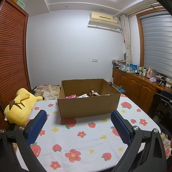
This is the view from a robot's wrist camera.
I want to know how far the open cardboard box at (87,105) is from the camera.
36.5 centimetres
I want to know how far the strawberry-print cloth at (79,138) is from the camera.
27.3 centimetres
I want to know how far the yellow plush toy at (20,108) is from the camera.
47.0 centimetres
